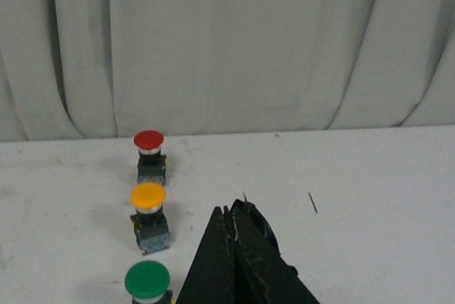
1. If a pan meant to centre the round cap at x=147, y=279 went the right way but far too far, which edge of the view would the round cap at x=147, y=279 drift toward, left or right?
Right
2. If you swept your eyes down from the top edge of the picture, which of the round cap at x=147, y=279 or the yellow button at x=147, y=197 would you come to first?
The yellow button
